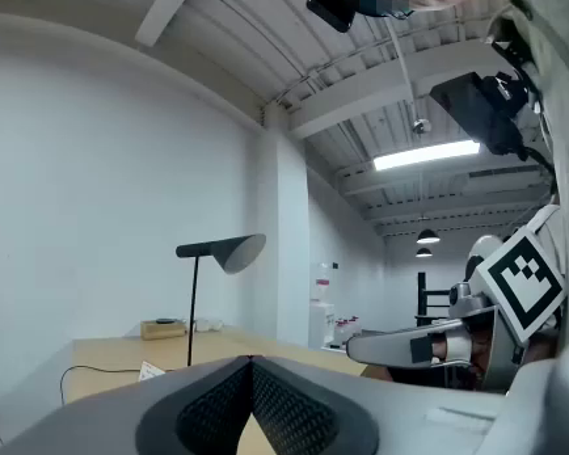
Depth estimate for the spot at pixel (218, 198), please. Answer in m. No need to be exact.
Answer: 1.45 m
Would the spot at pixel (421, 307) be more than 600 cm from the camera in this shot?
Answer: No
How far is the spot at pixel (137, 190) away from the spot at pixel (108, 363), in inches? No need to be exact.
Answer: 36 in
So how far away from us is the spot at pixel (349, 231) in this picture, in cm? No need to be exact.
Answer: 398 cm
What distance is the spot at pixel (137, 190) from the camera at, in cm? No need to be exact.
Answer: 95 cm
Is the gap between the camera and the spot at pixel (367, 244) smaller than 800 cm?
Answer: Yes
